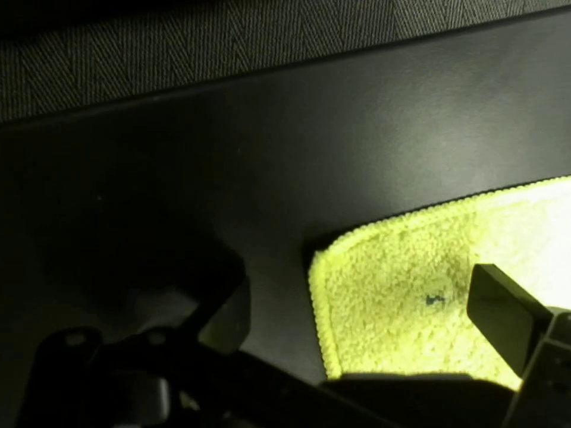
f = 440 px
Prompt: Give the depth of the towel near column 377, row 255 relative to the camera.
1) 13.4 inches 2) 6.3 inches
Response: 2

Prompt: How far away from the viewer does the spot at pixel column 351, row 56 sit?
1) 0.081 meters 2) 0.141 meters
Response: 2

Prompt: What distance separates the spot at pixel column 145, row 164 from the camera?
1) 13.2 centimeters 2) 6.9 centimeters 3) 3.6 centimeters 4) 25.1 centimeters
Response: 1

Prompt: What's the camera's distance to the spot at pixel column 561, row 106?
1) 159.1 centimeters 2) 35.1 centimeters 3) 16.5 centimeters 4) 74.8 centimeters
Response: 3

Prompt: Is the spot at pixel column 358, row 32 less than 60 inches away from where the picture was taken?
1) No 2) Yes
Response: 2

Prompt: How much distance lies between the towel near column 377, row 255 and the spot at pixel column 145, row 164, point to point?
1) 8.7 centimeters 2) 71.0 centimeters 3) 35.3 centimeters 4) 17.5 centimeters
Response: 1

